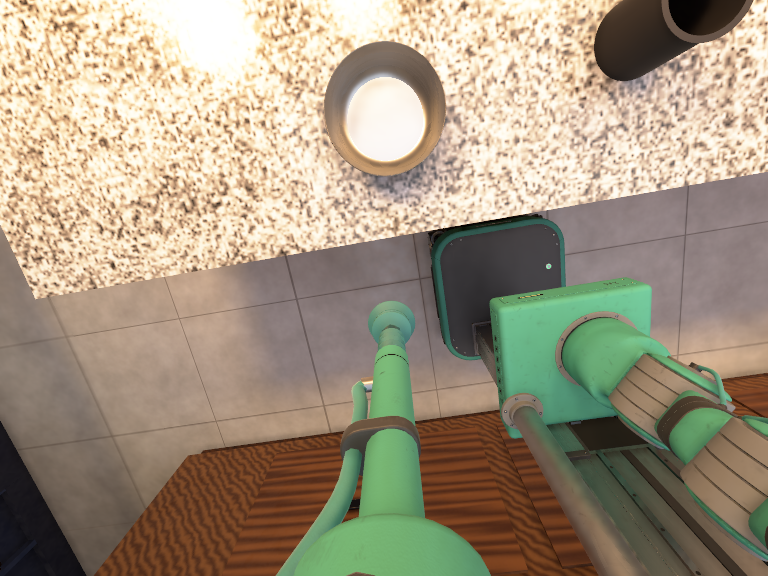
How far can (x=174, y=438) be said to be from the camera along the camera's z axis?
182.3 centimetres

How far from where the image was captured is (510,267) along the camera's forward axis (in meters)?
1.27

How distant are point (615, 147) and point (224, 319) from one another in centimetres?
164.1

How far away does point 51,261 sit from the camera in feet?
2.02

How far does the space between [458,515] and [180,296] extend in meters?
1.53

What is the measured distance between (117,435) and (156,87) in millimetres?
2043

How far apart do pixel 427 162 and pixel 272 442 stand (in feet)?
5.79

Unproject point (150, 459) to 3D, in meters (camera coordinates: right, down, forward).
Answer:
(-1.316, 0.967, 1.863)

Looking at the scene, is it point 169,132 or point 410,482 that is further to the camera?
point 169,132

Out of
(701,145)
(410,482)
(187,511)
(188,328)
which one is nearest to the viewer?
(410,482)

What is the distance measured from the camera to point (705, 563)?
1.495 feet

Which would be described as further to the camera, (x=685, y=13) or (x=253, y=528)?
(x=253, y=528)

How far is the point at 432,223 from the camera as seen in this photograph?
0.58 m

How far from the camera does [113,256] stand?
0.61 m

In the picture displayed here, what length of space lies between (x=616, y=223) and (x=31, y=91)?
1.86 metres

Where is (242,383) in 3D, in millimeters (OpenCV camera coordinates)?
(-738, 498, 1723)

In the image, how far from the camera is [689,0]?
45.4 centimetres

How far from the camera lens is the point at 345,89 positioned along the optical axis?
0.51 m

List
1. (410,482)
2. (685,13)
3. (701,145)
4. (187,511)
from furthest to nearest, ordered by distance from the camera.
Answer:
1. (187,511)
2. (701,145)
3. (685,13)
4. (410,482)

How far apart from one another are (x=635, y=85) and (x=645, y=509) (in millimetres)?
678

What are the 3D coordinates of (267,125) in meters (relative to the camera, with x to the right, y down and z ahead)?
(-0.193, -0.270, 0.548)

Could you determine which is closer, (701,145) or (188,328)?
(701,145)

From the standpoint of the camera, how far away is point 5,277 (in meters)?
1.59
